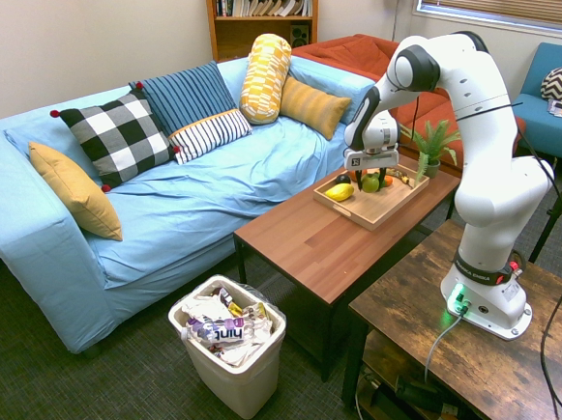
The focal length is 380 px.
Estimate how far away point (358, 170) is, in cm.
140.7
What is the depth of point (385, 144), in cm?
122.9
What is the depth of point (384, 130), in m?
1.206
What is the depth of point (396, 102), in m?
1.056
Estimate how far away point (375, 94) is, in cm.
106.5
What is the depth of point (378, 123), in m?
1.212
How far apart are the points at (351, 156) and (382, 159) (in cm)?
11.8
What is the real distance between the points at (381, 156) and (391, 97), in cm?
37.0
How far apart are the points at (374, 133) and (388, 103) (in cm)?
15.2
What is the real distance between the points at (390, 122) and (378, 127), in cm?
4.6
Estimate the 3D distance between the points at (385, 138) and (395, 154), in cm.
19.0
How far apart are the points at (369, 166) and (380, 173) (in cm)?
6.3
